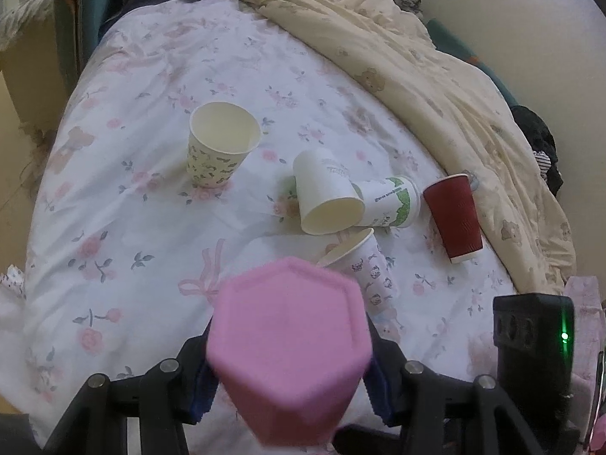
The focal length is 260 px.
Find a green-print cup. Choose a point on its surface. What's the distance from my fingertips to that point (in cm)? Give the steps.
Where the fingertips would meet: pixel (290, 318), depth ≈ 13.1 cm
Green-print cup: pixel (391, 200), depth ≈ 28.2 cm
Ahead = object depth - fingertip depth = 28.2 - 13.1 = 15.1 cm
Right of the fingertips ≈ 11.6 cm
Down from the fingertips ≈ -9.2 cm
Distance = sqrt(ahead^2 + right^2 + down^2) = sqrt(15.1^2 + 11.6^2 + (-9.2)^2) = 21.1 cm
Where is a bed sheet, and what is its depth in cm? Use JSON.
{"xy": [132, 250], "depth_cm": 20.4}
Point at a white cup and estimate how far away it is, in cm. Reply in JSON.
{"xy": [224, 132], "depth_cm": 21.5}
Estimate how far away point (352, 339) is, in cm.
8.2
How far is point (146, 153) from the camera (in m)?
0.237
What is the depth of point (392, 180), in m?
0.294
